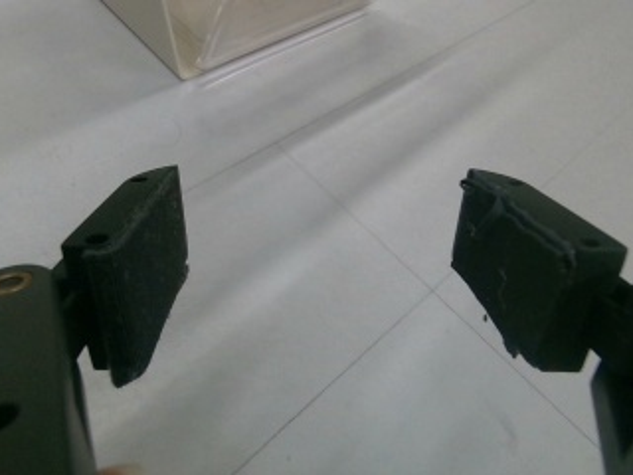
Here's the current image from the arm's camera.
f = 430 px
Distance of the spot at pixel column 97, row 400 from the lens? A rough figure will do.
13 cm
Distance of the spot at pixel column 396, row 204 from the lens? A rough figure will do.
18 cm
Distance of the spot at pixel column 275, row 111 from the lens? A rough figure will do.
20 cm
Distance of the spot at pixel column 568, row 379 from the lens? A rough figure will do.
15 cm
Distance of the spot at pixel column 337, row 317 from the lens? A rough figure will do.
15 cm
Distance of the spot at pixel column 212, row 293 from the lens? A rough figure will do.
15 cm
